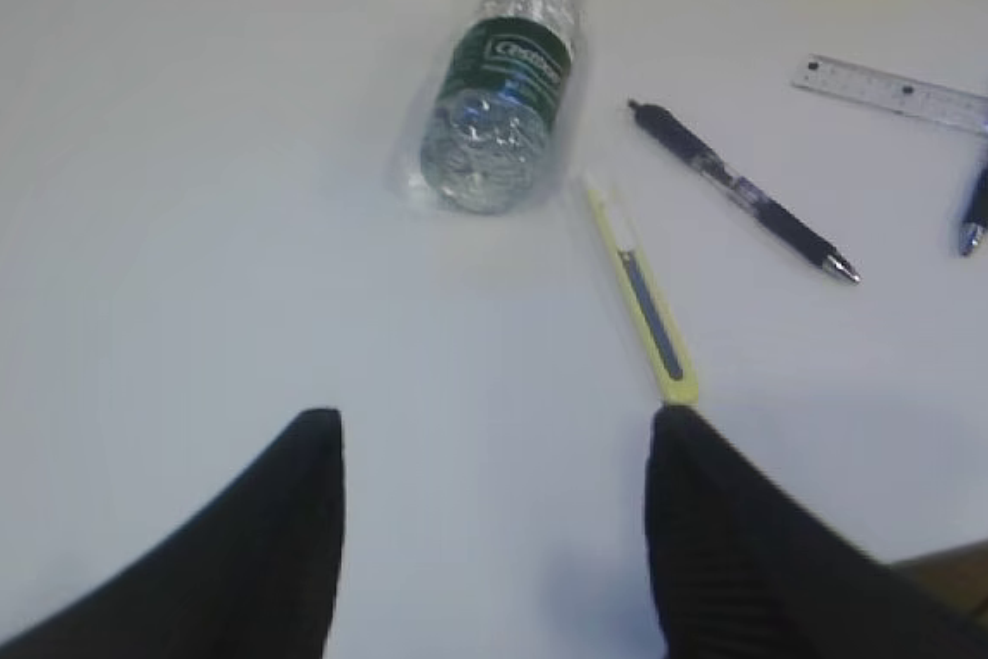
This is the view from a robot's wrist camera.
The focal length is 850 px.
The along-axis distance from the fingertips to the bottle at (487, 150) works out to 27.3 centimeters.
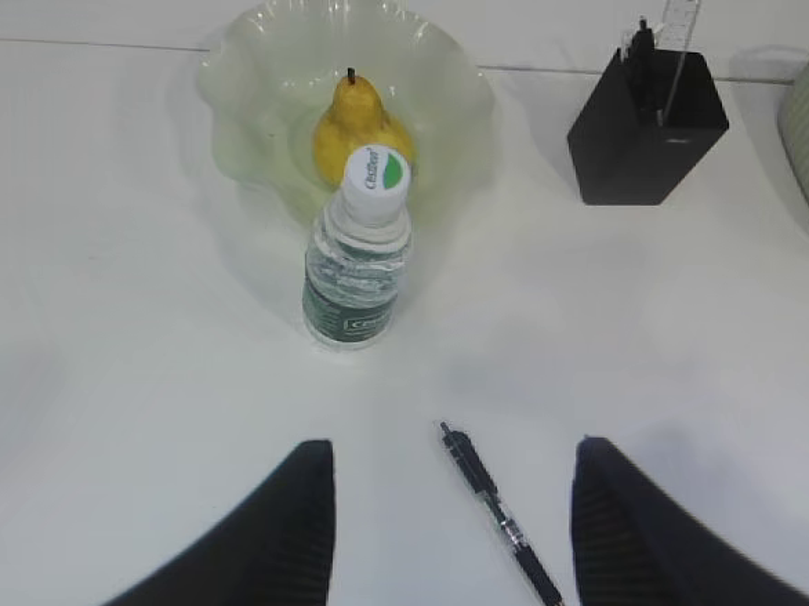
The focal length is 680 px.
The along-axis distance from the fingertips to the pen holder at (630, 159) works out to 42.4 centimeters.
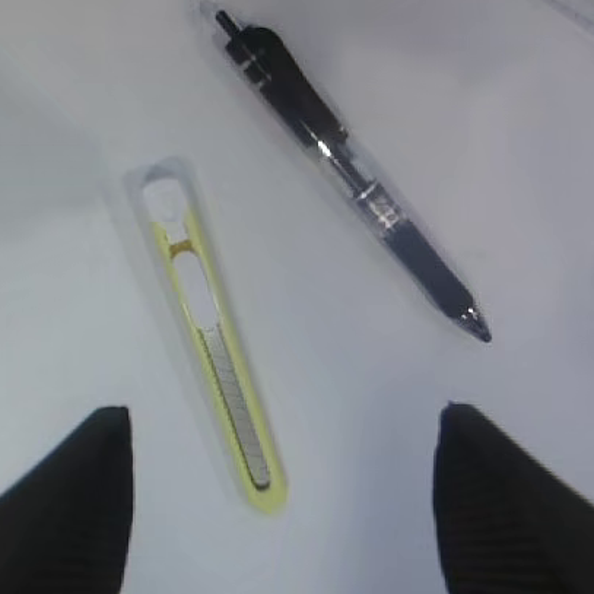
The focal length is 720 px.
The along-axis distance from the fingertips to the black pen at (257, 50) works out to 13.8 centimeters.
